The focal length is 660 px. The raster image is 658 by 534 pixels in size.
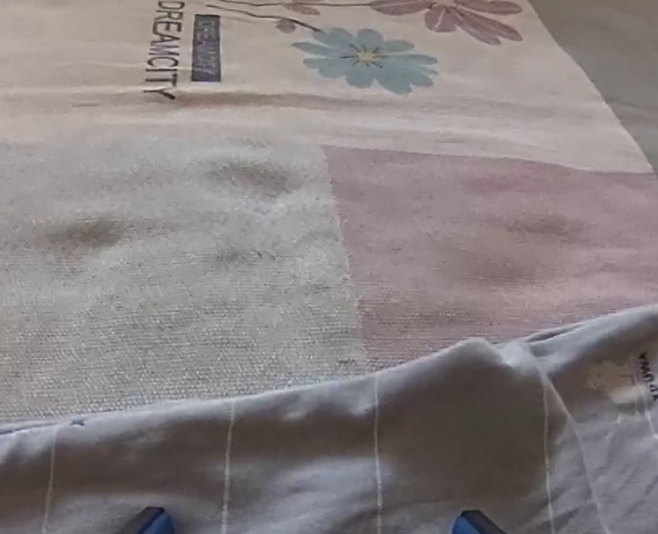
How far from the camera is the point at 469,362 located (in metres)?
0.189

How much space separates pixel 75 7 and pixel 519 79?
0.811 feet

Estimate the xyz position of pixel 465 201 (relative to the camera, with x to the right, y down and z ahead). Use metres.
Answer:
(0.055, -0.027, 0.261)

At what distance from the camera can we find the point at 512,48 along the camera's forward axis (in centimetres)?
37.1

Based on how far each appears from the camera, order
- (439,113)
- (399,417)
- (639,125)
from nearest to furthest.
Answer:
1. (399,417)
2. (439,113)
3. (639,125)

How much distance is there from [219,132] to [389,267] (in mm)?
95

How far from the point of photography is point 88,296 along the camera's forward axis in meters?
0.200

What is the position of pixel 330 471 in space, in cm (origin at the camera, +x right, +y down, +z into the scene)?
(0.1, 5.4, 16.8)

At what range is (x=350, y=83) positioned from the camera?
31.1 centimetres

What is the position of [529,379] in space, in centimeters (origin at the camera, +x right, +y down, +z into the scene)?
(6.1, 3.3, 19.1)

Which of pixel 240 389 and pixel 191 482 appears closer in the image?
pixel 191 482

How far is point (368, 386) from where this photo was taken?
0.183m

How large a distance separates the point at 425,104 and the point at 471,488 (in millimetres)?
196

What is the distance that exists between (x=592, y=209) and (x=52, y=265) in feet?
0.721

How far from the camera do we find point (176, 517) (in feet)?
0.505

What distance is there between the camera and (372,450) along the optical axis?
17.3 centimetres

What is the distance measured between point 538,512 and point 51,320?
0.514 feet

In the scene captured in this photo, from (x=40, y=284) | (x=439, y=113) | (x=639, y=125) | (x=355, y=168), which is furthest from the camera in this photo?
(x=639, y=125)

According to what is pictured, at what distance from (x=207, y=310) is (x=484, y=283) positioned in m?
0.098

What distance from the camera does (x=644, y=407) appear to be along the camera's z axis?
7.71 inches

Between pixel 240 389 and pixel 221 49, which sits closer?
pixel 240 389

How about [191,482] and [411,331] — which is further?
[411,331]

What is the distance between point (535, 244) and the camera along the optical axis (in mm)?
251
